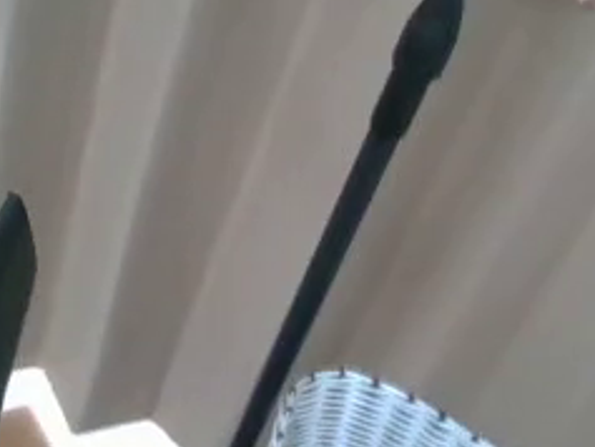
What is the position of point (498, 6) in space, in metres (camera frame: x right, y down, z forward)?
(0.180, -0.193, 0.751)

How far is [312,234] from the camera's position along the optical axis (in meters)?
0.904

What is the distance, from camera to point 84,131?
2.840ft

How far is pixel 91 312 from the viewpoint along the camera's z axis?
1.010m

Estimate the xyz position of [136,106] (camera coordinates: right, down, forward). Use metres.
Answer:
(-0.165, -0.118, 0.848)

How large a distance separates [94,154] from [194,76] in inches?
5.92

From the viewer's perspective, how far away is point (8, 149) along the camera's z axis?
0.883 m

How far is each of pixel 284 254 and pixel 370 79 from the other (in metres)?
0.228

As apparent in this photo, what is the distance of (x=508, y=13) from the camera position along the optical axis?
2.477ft

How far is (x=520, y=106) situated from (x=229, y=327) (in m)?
0.427

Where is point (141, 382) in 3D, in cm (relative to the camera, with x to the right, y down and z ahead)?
(-20.4, 21.1, 106.3)

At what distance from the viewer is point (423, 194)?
0.860m

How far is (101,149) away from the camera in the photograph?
34.59 inches

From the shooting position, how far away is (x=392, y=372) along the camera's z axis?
99.8cm

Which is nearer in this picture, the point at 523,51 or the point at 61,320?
the point at 523,51

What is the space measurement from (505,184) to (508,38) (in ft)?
0.503

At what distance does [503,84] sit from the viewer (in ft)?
2.592

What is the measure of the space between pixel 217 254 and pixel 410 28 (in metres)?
0.481

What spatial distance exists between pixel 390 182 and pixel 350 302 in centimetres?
16.6
